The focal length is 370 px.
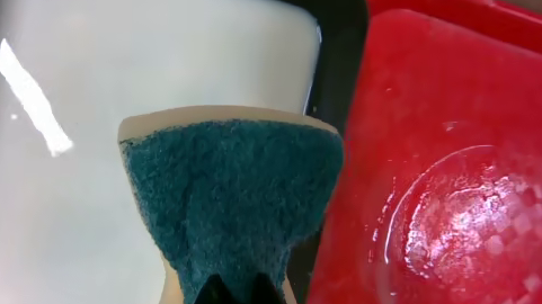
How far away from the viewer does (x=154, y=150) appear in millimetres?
85

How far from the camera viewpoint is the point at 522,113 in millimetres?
248

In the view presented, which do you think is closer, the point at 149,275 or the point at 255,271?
the point at 255,271

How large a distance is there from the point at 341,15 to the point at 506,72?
12.7 cm

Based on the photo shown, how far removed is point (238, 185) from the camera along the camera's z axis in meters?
0.089

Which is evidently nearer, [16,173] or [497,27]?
[16,173]

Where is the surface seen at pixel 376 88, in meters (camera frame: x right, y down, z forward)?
(0.062, -0.037, 0.222)

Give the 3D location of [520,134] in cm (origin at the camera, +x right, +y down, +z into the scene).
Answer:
(16.0, -1.1, 24.8)

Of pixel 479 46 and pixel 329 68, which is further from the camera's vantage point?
pixel 479 46

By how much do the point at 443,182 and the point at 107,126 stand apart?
0.200 meters

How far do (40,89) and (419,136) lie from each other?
214mm

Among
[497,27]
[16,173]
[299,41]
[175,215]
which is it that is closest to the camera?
[175,215]

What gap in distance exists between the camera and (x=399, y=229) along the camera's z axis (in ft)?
0.748

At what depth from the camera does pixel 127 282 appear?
0.614 ft

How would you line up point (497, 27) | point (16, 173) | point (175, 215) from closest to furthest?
point (175, 215) < point (16, 173) < point (497, 27)

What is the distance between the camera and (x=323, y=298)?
216 mm

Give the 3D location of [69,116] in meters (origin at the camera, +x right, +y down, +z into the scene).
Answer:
(-0.102, -0.018, 0.178)

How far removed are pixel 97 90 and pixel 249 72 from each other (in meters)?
0.080

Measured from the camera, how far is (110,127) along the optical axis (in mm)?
183

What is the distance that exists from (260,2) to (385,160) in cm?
11.6

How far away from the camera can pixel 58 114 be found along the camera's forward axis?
17.7 centimetres

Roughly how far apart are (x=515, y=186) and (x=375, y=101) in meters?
0.113

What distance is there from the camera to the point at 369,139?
22.1 centimetres
